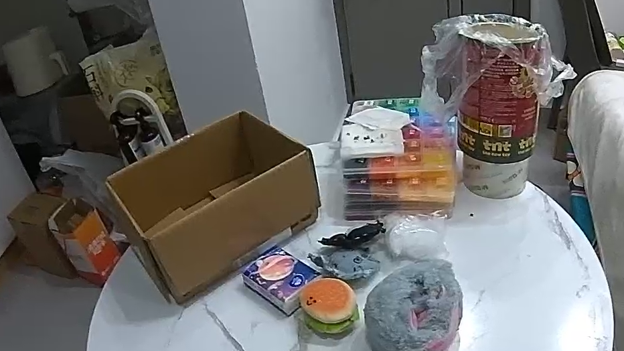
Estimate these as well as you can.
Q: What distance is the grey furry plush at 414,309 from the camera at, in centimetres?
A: 41.0
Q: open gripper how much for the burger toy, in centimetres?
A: 5.0
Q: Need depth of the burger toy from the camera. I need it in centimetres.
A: 45.5
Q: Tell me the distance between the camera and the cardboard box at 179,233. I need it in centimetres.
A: 46.8
